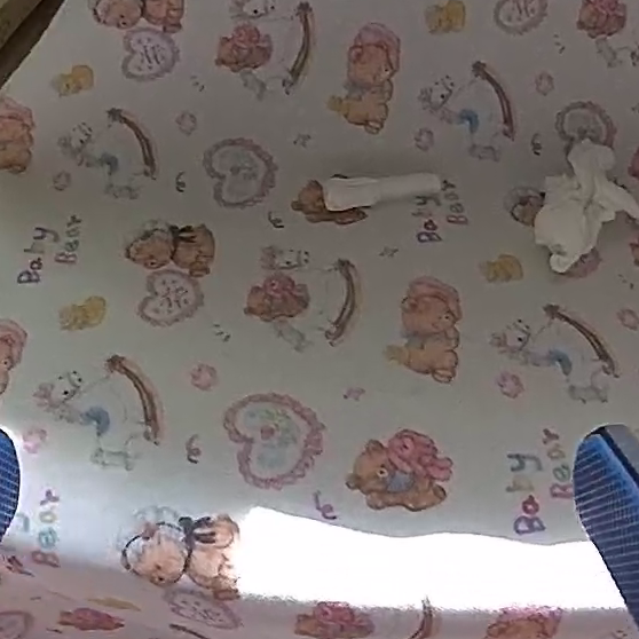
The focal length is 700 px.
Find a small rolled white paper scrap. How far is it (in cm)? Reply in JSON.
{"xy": [372, 191], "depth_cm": 30.6}
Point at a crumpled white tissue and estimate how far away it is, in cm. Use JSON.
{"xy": [582, 207], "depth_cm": 29.1}
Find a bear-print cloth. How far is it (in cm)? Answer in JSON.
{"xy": [413, 14], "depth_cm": 30.1}
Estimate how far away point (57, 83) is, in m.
0.290
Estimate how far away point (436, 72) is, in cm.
31.1
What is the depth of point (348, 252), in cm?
29.1
